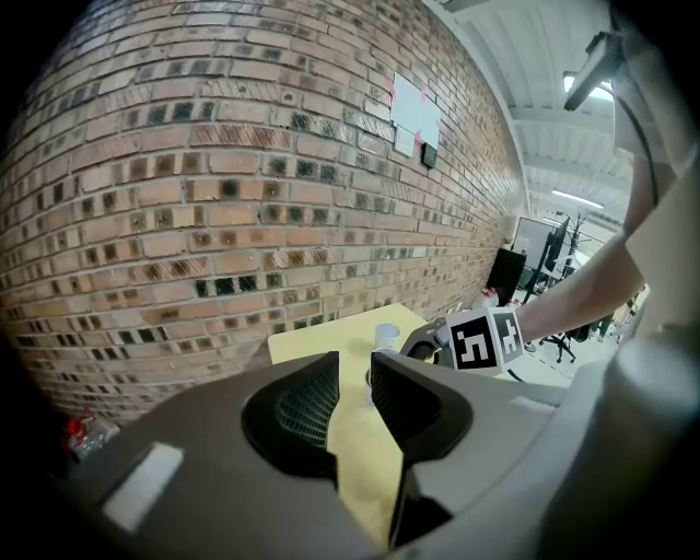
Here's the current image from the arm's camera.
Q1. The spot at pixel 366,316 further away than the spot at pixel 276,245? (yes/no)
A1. yes

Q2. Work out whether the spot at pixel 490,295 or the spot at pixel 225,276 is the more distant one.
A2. the spot at pixel 490,295

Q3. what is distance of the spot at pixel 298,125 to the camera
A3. 12.3 inches

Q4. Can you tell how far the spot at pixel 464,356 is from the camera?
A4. 5.9 inches

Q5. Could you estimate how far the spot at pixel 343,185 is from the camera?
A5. 17.5 inches

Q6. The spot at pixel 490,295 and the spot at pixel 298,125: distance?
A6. 94.2 inches

